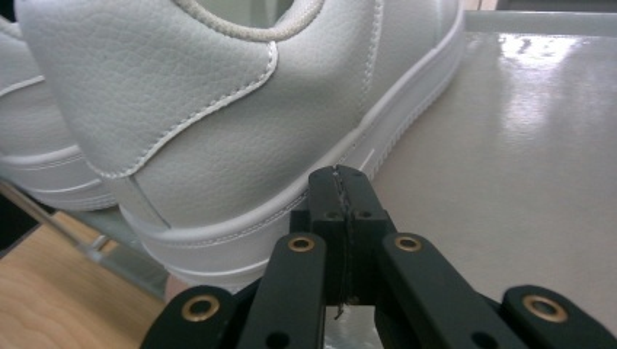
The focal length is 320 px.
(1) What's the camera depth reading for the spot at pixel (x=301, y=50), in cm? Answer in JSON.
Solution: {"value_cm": 9.2}
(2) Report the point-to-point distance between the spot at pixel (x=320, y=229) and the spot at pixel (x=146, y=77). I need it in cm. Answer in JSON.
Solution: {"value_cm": 5.5}
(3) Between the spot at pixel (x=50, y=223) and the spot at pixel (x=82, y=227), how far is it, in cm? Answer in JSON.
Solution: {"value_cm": 9.0}
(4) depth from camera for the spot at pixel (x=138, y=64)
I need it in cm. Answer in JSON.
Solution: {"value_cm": 8.1}
